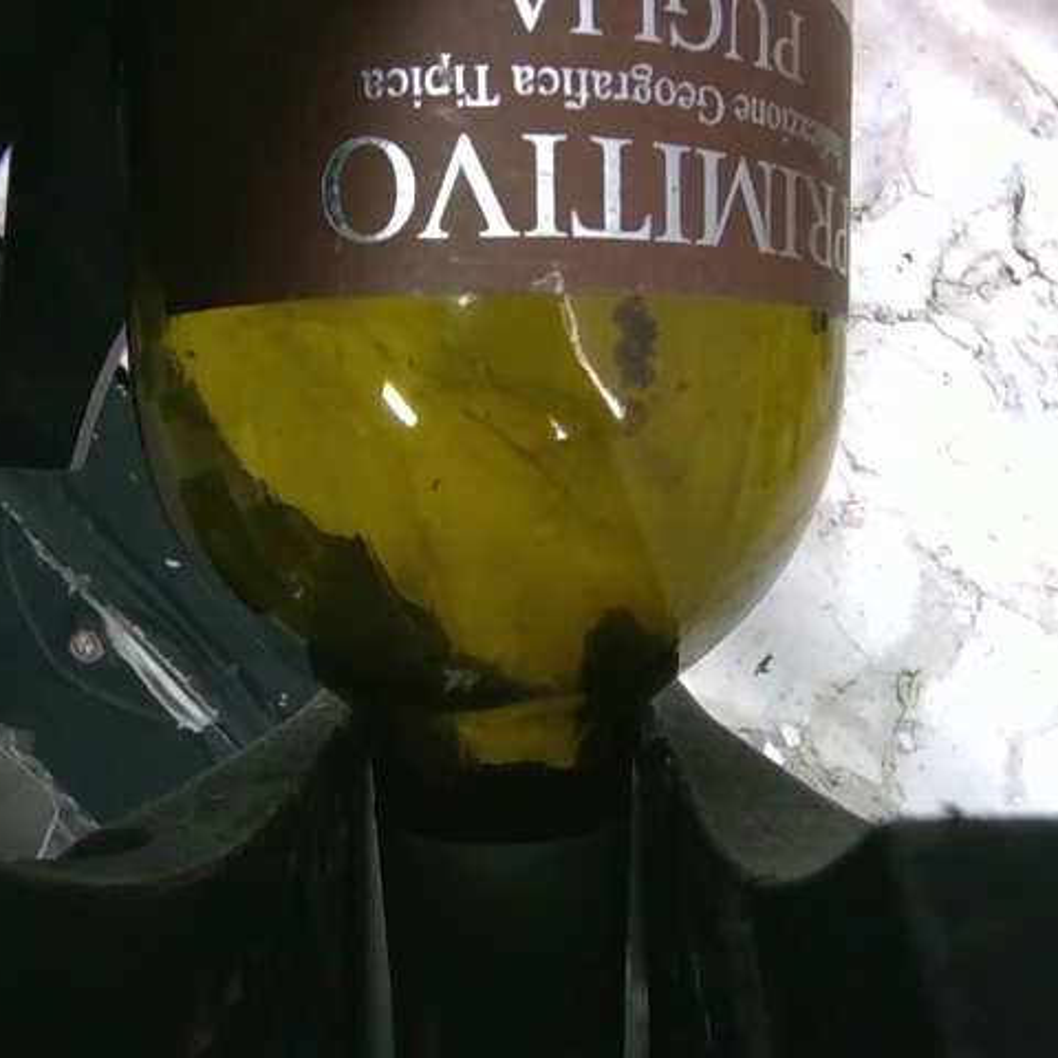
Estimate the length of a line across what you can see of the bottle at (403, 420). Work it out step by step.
Physical span ~ 8.0 cm
Opposite edges: (142, 420), (836, 420)
Span in the image = 836 - 142 = 694 px
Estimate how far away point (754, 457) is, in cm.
10.5
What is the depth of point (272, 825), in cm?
7.8
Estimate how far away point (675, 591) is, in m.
0.104
